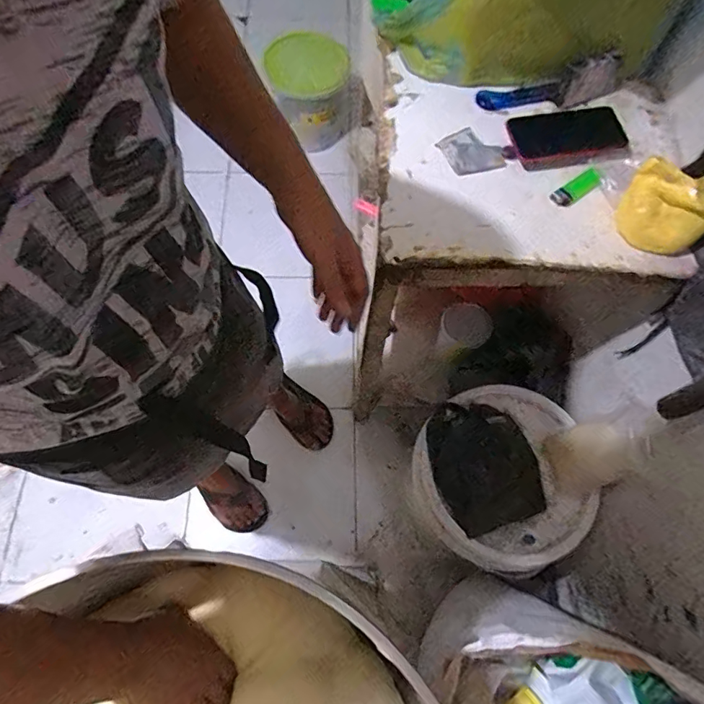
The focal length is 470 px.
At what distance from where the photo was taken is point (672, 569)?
65.0cm

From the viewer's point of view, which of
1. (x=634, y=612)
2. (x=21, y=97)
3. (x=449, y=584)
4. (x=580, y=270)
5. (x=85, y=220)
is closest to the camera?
(x=21, y=97)

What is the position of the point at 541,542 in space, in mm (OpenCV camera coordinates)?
(317, 318, 783)

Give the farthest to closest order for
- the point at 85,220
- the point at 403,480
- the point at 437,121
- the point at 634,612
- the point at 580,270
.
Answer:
the point at 403,480 > the point at 634,612 > the point at 437,121 > the point at 580,270 > the point at 85,220

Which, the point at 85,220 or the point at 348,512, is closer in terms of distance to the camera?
the point at 85,220

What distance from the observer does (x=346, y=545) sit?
3.729ft

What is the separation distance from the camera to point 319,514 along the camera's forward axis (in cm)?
116.5

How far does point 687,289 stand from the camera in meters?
0.577

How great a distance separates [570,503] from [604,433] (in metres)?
0.132

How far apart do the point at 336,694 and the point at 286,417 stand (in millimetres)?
779

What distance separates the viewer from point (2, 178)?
0.576ft

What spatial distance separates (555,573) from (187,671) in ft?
2.588

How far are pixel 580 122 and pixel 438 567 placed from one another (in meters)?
0.903

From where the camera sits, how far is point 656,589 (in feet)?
2.255

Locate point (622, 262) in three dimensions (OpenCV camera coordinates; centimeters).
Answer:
(33.2, -11.0, 57.5)

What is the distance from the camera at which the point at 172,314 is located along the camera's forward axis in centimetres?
33.6

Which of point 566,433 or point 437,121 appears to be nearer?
point 437,121

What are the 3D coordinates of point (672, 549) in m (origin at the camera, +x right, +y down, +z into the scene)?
(0.446, 0.274, 0.651)

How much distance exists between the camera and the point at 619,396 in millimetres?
773

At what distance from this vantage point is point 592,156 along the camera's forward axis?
25.14 inches

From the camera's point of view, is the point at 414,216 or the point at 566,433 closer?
the point at 414,216

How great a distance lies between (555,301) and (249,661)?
717mm

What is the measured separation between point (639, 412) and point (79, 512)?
1.213 meters
